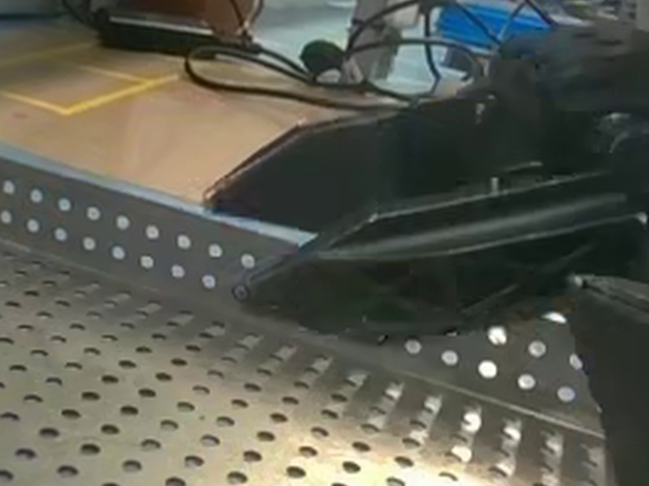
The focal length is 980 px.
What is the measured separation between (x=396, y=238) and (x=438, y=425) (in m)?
0.172

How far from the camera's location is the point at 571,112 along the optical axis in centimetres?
22.0

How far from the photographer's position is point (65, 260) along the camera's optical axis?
0.415 meters

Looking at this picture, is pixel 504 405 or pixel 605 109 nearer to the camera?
pixel 605 109

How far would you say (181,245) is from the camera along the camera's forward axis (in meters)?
0.407

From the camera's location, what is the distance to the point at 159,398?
0.331 m

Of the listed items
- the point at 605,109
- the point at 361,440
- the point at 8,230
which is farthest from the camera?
the point at 8,230

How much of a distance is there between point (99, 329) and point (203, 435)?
73 mm

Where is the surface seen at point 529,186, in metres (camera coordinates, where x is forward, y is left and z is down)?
(0.209, -0.041, -0.012)

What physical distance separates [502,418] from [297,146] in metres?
0.160

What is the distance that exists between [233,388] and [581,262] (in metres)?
0.170

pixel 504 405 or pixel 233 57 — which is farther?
pixel 233 57

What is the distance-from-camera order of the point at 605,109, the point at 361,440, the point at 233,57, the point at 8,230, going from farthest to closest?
the point at 233,57, the point at 8,230, the point at 361,440, the point at 605,109

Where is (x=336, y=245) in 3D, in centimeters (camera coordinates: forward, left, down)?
(20.4, -0.2, 0.1)

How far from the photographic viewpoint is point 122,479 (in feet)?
0.929

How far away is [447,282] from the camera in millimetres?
206

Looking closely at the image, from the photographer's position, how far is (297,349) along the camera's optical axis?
0.392 m

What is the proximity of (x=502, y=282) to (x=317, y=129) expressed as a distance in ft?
0.249

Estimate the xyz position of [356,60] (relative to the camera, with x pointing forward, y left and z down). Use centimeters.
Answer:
(94.9, -2.9, -17.5)

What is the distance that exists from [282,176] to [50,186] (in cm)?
18.7

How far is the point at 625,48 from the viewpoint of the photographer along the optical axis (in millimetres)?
220

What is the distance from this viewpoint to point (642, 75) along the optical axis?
0.216 metres

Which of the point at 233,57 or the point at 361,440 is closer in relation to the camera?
the point at 361,440
